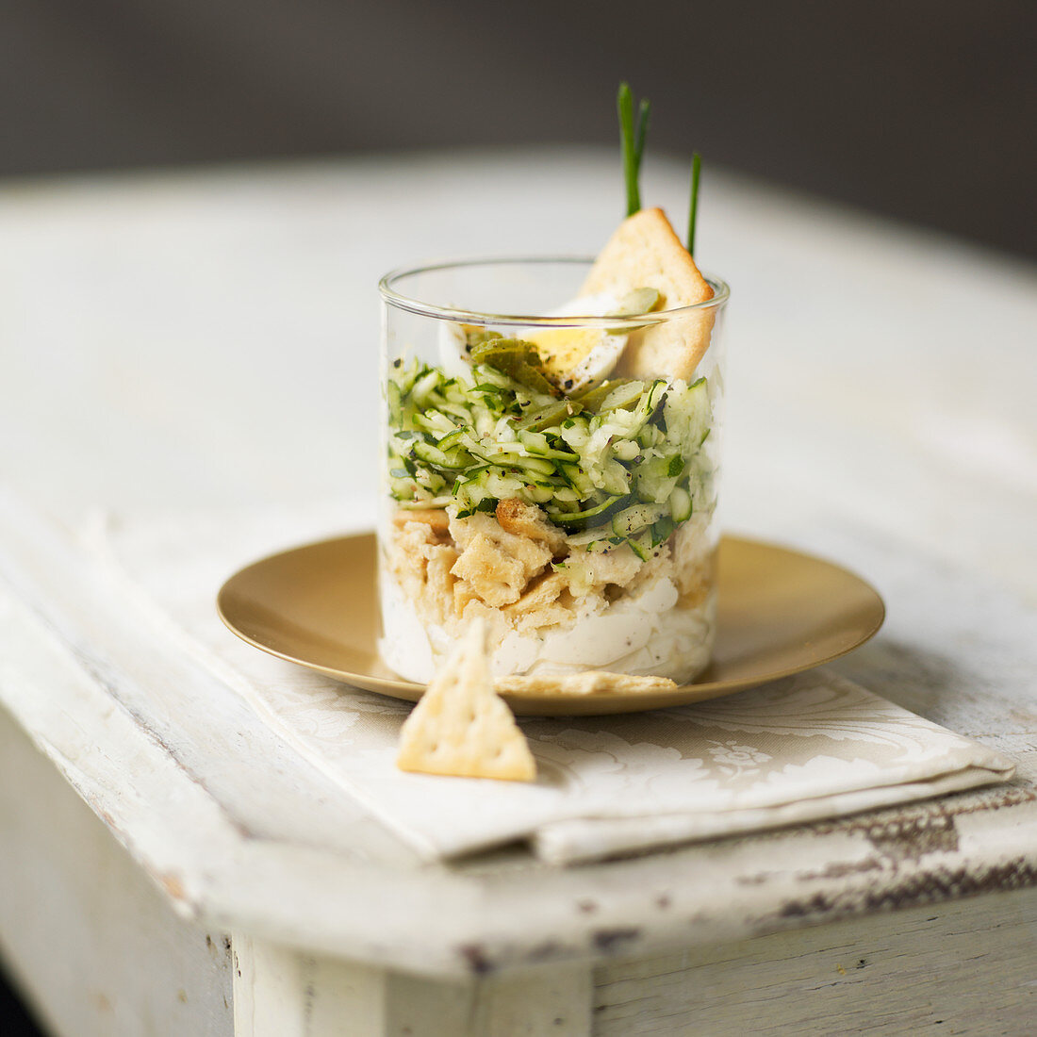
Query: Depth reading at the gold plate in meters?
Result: 0.490
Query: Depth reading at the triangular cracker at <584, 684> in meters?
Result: 0.425
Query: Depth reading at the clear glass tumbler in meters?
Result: 0.435
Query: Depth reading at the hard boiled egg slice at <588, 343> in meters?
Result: 0.453
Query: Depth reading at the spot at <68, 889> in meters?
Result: 0.594
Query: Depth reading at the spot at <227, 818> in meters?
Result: 0.413
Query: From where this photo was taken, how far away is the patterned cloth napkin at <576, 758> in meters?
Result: 0.433
